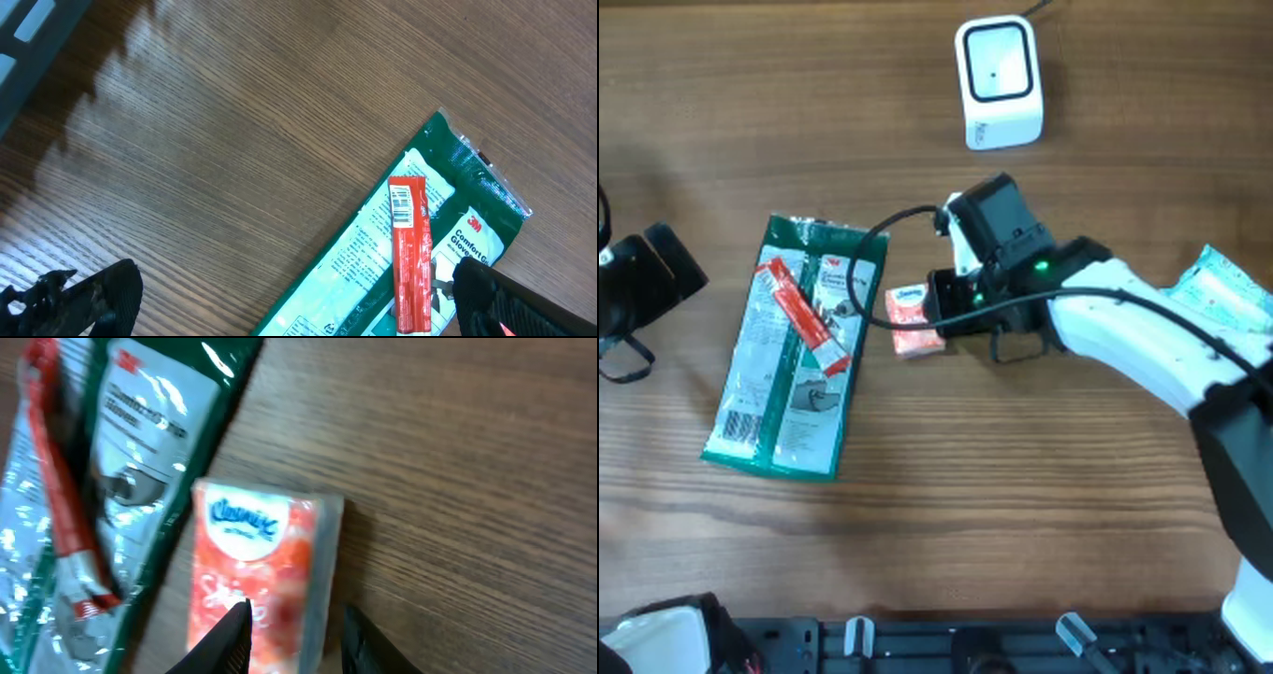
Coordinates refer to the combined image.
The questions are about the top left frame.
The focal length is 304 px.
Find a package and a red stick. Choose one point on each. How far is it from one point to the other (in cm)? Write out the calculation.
Package: at (355, 271), depth ≈ 23.4 cm
Red stick: at (408, 252), depth ≈ 22.9 cm
Offset in the image plane ≈ 4.3 cm
Depth offset = 23.4 - 22.9 = 0.5 cm
Straight-line distance = √(offset in the image plane² + depth offset²) = √(4.3² + 0.5²) = 4.3 cm
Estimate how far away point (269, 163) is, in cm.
23.0
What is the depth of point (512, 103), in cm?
27.4
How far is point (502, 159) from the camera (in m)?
0.273
